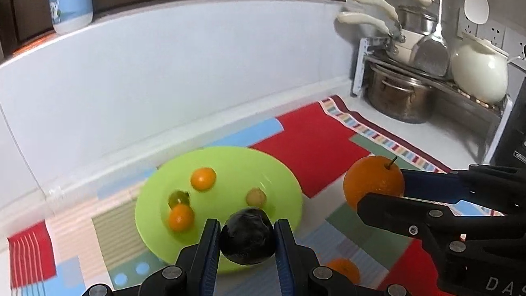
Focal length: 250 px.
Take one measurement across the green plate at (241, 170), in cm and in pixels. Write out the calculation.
Actual size ≈ 21.9 cm
Edge pixels: (135, 220), (294, 176)
Apparent size = √((294 − 135)² + (220 − 176)²) = 165 px
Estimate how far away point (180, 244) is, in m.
0.267
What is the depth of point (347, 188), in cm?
14.8
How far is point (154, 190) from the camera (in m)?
0.328
